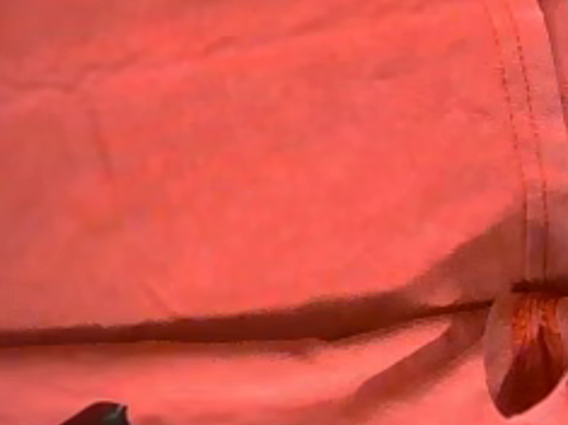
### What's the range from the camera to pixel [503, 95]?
Roughly 8.8 in

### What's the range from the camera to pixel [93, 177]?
Roughly 11.3 in

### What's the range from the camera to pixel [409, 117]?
Roughly 9.4 in

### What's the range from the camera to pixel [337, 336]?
Roughly 10.5 in

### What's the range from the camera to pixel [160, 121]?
Roughly 10.7 in

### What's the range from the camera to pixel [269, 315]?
Roughly 10.8 in

